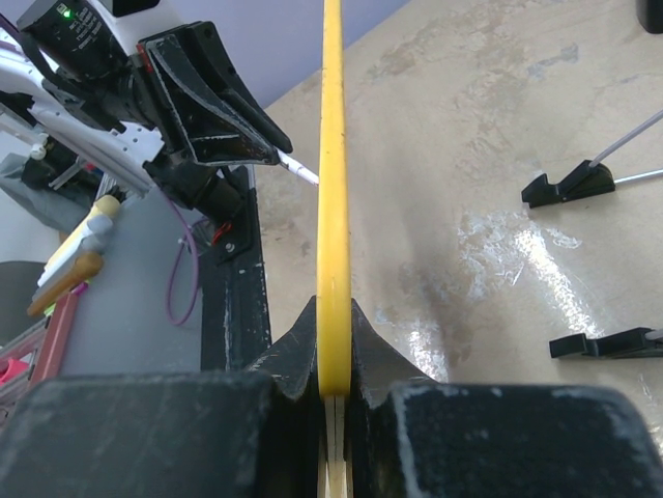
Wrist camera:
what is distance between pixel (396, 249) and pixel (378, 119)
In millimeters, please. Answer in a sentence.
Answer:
As the crow flies, pixel (396, 249) to pixel (378, 119) is 233 mm.
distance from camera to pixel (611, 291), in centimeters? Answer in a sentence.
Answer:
Relative to the camera, pixel (611, 291) sits at a depth of 32.0 cm.
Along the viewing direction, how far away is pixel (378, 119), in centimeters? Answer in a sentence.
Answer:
Pixel (378, 119) is at a depth of 59.1 cm.
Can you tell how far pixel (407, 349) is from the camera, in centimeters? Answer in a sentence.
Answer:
From the lens, pixel (407, 349) is about 39.0 cm away.
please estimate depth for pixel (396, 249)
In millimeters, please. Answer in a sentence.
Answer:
The camera is separated from pixel (396, 249) by 457 mm.
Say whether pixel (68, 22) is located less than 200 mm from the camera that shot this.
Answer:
nope
